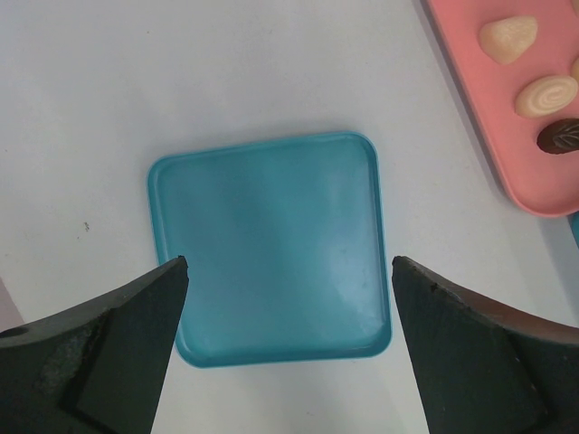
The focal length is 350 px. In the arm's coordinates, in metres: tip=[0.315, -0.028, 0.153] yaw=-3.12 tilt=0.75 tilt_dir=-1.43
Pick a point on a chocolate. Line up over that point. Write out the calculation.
Chocolate: at (557, 137)
Spot straight below the gripper: (310, 217)
Gap right in the image ~ 0.176 m
Gap up in the image ~ 0.058 m
Image right, in the arm's axes = (cos(yaw), sin(yaw)) = (cos(-3.12), sin(-3.12)) = (-1.000, -0.022)
Image up, in the arm's axes = (-sin(yaw), cos(yaw)) = (0.022, -1.000)
Move = gap right * image right + gap up * image up = 0.176 * (-1.000, -0.022) + 0.058 * (0.022, -1.000) = (-0.175, -0.062) m
New position = tip + move = (0.315, -0.028) + (-0.175, -0.062) = (0.140, -0.090) m
Distance to move = sqrt((-0.175)**2 + (-0.062)**2) = 0.186 m
Lined up already (within 0.02 m)? 0.186 >= 0.02, so no
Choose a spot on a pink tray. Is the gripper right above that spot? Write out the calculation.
Pink tray: at (539, 180)
Spot straight below the gripper: (310, 217)
Gap right in the image ~ 0.174 m
Gap up in the image ~ 0.028 m
Image right, in the arm's axes = (cos(yaw), sin(yaw)) = (cos(-3.12), sin(-3.12)) = (-1.000, -0.022)
Image up, in the arm's axes = (-sin(yaw), cos(yaw)) = (0.022, -1.000)
Move = gap right * image right + gap up * image up = 0.174 * (-1.000, -0.022) + 0.028 * (0.022, -1.000) = (-0.173, -0.032) m
New position = tip + move = (0.315, -0.028) + (-0.173, -0.032) = (0.142, -0.060) m
Distance to move = sqrt((-0.173)**2 + (-0.032)**2) = 0.176 m
Lined up (within 0.02 m)? 0.176 >= 0.02, so no
